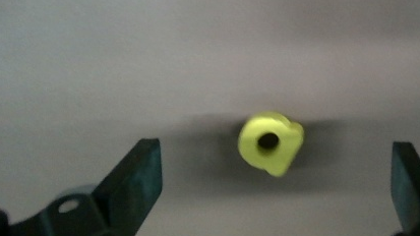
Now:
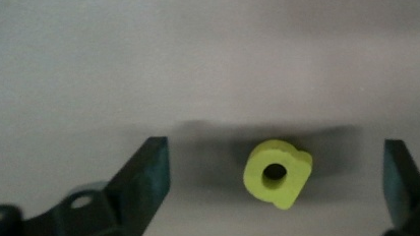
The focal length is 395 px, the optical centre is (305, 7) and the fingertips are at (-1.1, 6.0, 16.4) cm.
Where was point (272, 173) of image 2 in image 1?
[266, 143]
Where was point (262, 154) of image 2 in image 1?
[257, 123]
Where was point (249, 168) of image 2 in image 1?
[244, 136]
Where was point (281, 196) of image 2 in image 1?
[274, 164]
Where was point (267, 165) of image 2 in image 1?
[262, 134]
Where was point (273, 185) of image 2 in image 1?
[266, 153]
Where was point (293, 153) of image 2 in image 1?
[285, 122]
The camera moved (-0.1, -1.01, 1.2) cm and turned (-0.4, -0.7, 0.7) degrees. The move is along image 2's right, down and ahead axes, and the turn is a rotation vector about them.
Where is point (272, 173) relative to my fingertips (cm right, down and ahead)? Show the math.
Same point in image 1: (266, 143)
Lens distortion: small
With the camera's turn undone = (266, 143) rotated by (0.4, 0.7, -0.7) degrees = (273, 140)
Disparity in y = 140 - 173 = -33 px
Pixels from centre = 140 - 7 = 133 px
Depth = (focal length · move down - pixels from centre · move ahead) / disparity = (395 · (-1.01) - 133 · 1.2) / (-33) = (-398.95 - 159.6) / (-33) = -558.55 / (-33) = 16.9 cm
Right of the camera = (x - centre x) · depth / focal length = (272 - 305) · 16.9 / 395 = -1.4 cm
Down from the camera = (y - centre y) · depth / focal length = (173 - 7) · 16.9 / 395 = 7.1 cm
Offset = (right, down, depth) - fingertips = (-1.4, 7.1, 16.9) - (-1.1, 6.0, 16.4) = (-0.3, 1.1, 0.5) cm
If I closed now, would that point be between the fingertips? maybe
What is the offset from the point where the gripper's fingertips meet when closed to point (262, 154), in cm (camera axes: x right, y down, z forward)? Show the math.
Same point in image 1: (257, 123)
Lens distortion: small
With the camera's turn undone = (257, 123) rotated by (0.4, 0.7, -0.7) degrees = (263, 120)
Disparity in y = 120 - 154 = -34 px
Pixels from centre = 120 - 7 = 113 px
Depth = (focal length · move down - pixels from centre · move ahead) / disparity = (395 · (-1.01) - 113 · 1.2) / (-34) = (-398.95 - 135.6) / (-34) = -534.55 / (-34) = 15.7 cm
Right of the camera = (x - centre x) · depth / focal length = (262 - 305) · 15.7 / 395 = -1.7 cm
Down from the camera = (y - centre y) · depth / focal length = (154 - 7) · 15.7 / 395 = 5.8 cm
Offset = (right, down, depth) - fingertips = (-1.7, 5.8, 15.7) - (-1.1, 6.0, 16.4) = (-0.6, -0.2, -0.7) cm
If I closed now, would that point be between the fingertips? yes
